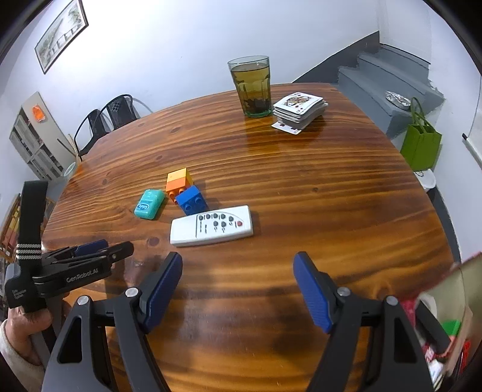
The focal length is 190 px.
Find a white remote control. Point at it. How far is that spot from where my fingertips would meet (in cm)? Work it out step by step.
Where the fingertips would meet: pixel (239, 257), depth ~ 12.9 cm
White remote control: pixel (230, 223), depth ~ 21.4 cm
Ahead = object depth - fingertip depth = 21.4 - 12.9 = 8.5 cm
Right of the fingertips ~ -1.0 cm
Down from the fingertips ~ -1.6 cm
Distance = sqrt(ahead**2 + right**2 + down**2) = sqrt(8.5**2 + (-1.0)**2 + (-1.6)**2) = 8.7 cm
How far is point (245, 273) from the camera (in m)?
0.19
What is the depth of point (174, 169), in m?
0.33
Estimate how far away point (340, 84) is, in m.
1.24
